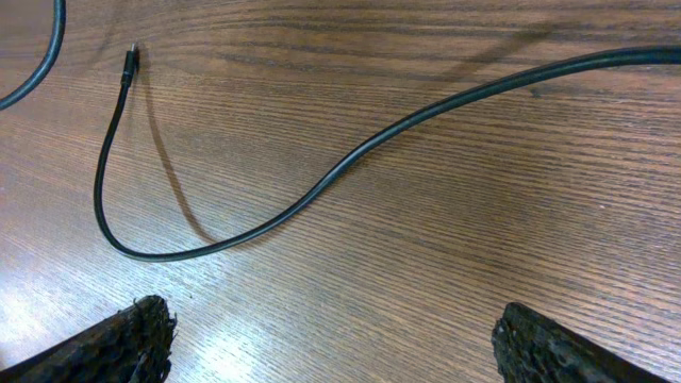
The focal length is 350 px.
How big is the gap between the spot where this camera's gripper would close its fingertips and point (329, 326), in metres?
0.078

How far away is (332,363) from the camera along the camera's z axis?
0.540 ft

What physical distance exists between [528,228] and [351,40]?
0.116 metres

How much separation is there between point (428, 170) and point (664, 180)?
0.077 metres

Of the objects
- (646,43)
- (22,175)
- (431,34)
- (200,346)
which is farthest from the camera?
(22,175)

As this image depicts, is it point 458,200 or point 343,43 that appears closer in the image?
point 458,200

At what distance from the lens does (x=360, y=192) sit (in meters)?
0.162

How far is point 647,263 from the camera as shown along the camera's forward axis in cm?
11.2

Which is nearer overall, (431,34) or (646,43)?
(646,43)

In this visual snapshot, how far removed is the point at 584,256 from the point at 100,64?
342mm

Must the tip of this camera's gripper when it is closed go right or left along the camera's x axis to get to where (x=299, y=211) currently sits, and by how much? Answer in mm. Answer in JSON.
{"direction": "left", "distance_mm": 19}

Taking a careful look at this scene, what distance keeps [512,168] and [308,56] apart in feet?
0.372

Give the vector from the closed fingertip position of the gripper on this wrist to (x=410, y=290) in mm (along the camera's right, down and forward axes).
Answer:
(32, 9, 54)

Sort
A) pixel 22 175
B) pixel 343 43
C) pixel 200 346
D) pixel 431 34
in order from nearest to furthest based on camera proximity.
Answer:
pixel 431 34 → pixel 343 43 → pixel 200 346 → pixel 22 175

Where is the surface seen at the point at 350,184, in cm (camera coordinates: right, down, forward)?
(0.6, -0.3, 16.5)

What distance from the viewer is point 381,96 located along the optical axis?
160 millimetres

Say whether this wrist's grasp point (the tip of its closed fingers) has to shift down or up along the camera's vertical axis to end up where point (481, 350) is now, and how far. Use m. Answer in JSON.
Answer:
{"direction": "down", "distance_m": 0.028}

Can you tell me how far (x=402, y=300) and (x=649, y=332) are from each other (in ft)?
0.271

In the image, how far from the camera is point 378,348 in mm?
154

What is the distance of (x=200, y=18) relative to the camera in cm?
22.2

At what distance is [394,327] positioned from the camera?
151 millimetres

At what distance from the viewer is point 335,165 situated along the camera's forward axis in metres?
0.169

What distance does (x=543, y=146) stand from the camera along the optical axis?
0.128 metres

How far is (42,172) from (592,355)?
40.8 centimetres

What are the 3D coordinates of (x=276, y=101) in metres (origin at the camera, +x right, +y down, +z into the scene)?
(-0.033, -0.048, 0.189)

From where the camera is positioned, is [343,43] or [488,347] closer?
[488,347]

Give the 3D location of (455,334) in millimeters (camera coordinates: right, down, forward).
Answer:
(48, 58, 139)
